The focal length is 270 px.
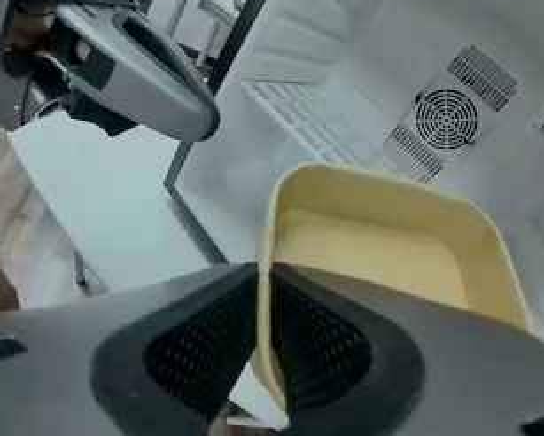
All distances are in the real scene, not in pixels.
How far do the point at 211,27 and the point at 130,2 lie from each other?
80.94 inches

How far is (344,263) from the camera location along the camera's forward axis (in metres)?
0.161

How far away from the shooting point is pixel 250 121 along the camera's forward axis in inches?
11.67

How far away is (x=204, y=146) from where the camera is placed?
30.4cm

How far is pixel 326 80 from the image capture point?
0.360m

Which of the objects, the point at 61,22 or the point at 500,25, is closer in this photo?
the point at 61,22

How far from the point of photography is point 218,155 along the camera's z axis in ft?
1.075

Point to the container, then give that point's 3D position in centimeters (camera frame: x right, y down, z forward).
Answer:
[411, 245], at (9.2, 2.2, 17.0)

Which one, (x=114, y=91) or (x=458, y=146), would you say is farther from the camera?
(x=458, y=146)

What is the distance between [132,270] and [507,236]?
0.483 metres

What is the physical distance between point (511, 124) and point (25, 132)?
673 mm

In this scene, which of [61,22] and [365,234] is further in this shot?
[365,234]

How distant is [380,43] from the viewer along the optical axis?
302 mm

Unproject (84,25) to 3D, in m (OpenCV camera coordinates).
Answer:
(-0.093, -0.086, 0.089)

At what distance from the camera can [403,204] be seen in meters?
0.161

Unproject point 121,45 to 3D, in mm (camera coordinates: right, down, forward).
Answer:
(-79, -83, 105)

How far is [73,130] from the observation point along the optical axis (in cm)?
34.5

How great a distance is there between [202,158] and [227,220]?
0.301 feet
